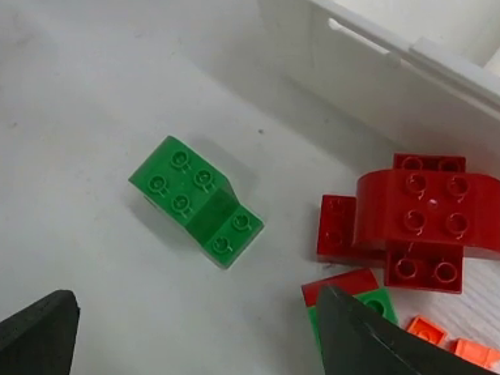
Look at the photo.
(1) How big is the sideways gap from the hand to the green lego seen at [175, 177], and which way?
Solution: 1.3cm to the left.
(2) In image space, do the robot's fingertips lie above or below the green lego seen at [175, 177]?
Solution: Below.
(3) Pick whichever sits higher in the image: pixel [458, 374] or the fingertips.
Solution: The fingertips.
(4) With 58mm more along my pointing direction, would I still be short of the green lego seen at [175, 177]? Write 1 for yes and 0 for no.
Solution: 1
